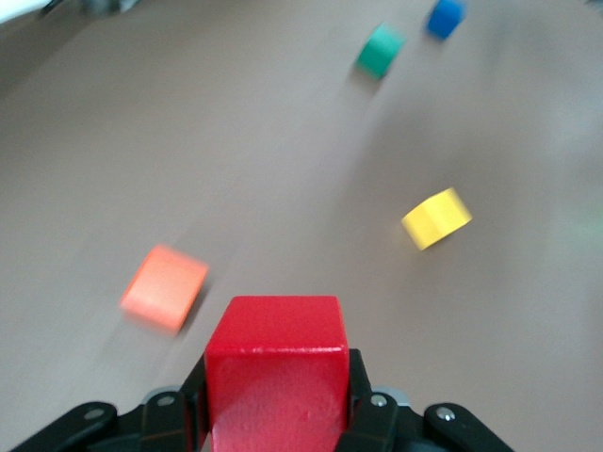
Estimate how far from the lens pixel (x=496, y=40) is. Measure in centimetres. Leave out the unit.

81.6

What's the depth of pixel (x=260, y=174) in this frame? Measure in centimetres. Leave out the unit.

43.4

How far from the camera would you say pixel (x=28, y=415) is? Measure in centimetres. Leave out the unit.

27.0

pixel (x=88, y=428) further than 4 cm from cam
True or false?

True

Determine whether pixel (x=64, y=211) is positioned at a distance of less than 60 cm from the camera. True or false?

True

